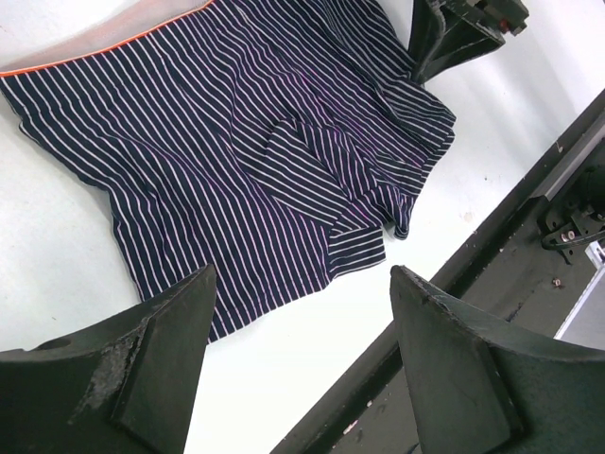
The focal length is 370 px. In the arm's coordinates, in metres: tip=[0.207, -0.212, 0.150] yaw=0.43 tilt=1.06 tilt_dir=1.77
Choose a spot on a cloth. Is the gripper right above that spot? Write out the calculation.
Cloth: at (255, 134)
Spot straight below the gripper: (234, 277)
Offset right in the picture ~ 0.015 m
Offset up in the picture ~ 0.113 m
Picture right, in the arm's axes = (cos(yaw), sin(yaw)) = (cos(0.43), sin(0.43)) = (0.909, 0.417)
Picture up, in the arm's axes = (-sin(yaw), cos(yaw)) = (-0.417, 0.909)
Move = offset right * picture right + offset up * picture up = 0.015 * (0.909, 0.417) + 0.113 * (-0.417, 0.909) = (-0.033, 0.109) m
Goal = tip + move = (0.207, -0.212) + (-0.033, 0.109) = (0.174, -0.103) m
Length of the move = sqrt((-0.033)**2 + 0.109**2) = 0.114 m
Lined up (within 0.02 m)? 0.114 >= 0.02, so no
